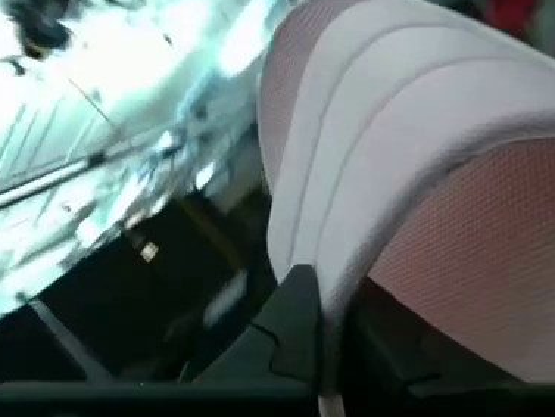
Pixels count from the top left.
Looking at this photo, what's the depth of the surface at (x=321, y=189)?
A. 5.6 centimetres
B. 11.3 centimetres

B. 11.3 centimetres

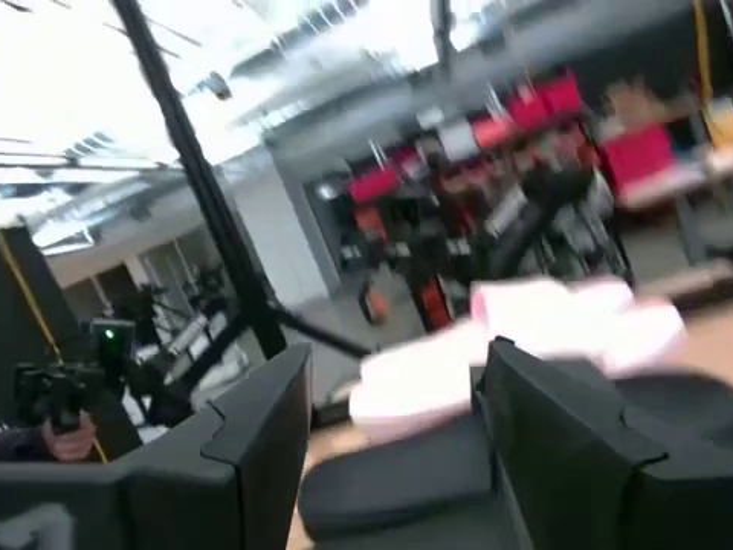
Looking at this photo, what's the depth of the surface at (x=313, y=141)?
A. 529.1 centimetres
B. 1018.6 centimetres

A. 529.1 centimetres

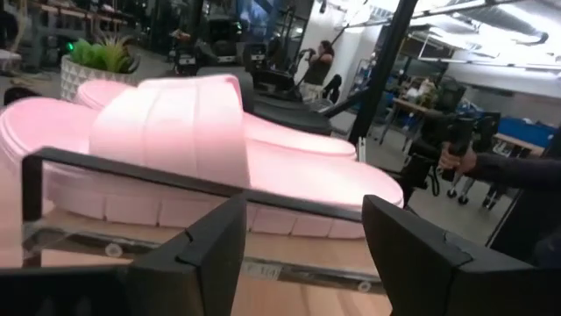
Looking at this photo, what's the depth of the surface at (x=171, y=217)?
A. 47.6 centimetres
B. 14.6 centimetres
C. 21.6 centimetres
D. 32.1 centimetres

B. 14.6 centimetres

